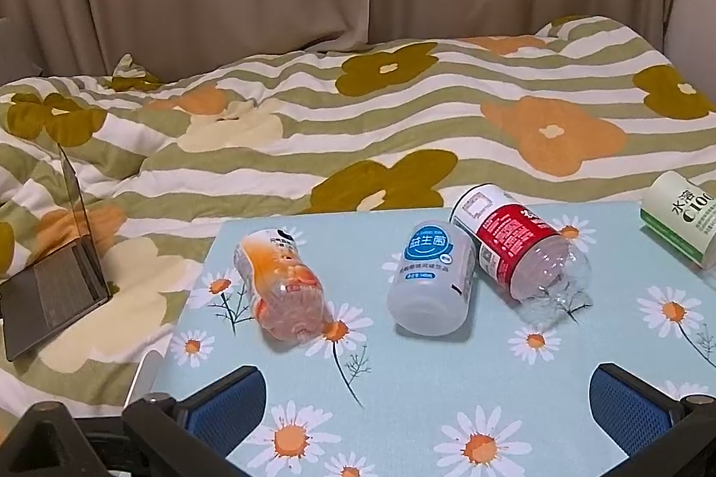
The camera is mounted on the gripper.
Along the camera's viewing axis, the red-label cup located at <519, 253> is 14.9 inches out.
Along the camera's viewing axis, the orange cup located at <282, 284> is 14.3 inches out.
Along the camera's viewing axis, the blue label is 15.0 inches out.
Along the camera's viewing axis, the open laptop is 27.6 inches out.
